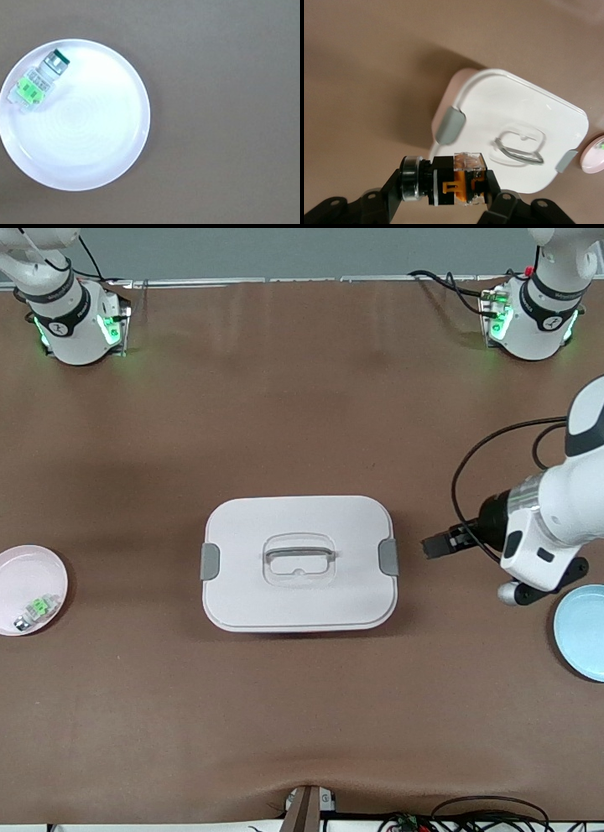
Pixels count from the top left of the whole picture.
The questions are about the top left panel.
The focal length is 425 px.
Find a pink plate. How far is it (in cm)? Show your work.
Pixel: (75, 114)
Endpoints: (73, 39), (73, 190)
Apparent size = 190 − 39 = 151 px
Physical size ≈ 18.4 cm
Distance from the camera = focal length × physical size / apparent size = 425 × 18.4 / 151 = 51.8 cm
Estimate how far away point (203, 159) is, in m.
0.533
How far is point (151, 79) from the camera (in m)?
0.514
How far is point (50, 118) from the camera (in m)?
0.523
